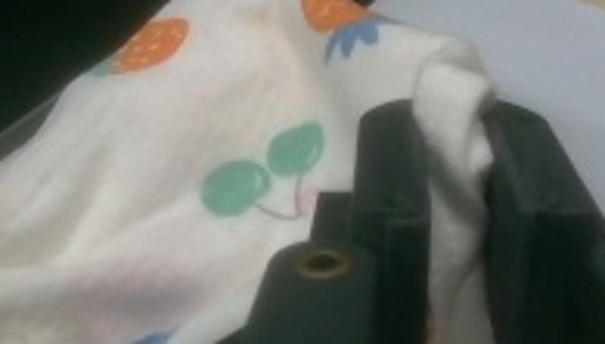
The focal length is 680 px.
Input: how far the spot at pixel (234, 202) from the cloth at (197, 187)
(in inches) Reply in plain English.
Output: The cloth at (197, 187) lies at a distance from the spot at pixel (234, 202) of about 0.5 in.
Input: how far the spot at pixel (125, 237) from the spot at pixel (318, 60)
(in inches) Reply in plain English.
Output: The spot at pixel (318, 60) lies at a distance from the spot at pixel (125, 237) of about 2.1 in.
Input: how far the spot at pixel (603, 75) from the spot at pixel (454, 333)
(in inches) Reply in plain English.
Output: The spot at pixel (454, 333) lies at a distance from the spot at pixel (603, 75) of about 12.4 in.
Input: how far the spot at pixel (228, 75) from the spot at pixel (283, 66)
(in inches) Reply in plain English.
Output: The spot at pixel (283, 66) lies at a distance from the spot at pixel (228, 75) of about 0.5 in.
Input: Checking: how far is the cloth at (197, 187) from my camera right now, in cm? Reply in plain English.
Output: From the viewpoint of this photo, the cloth at (197, 187) is 14.1 cm away.
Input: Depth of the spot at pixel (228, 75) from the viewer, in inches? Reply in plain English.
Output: From where the picture was taken, the spot at pixel (228, 75) is about 6.2 in away.
